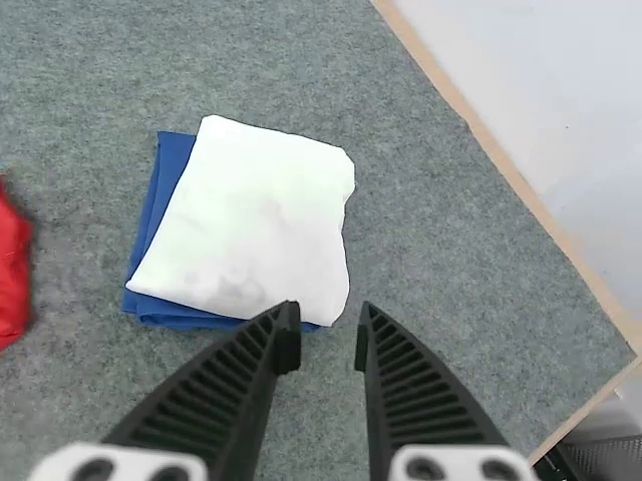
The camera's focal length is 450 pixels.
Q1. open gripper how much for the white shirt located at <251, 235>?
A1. Somewhere near 0.120 m.

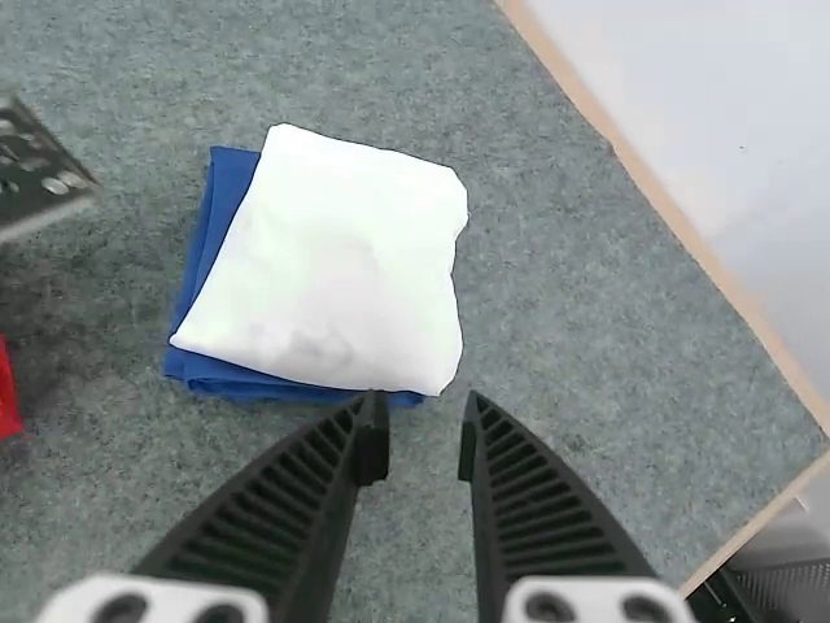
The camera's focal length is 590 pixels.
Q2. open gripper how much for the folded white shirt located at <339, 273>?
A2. Somewhere near 0.120 m.

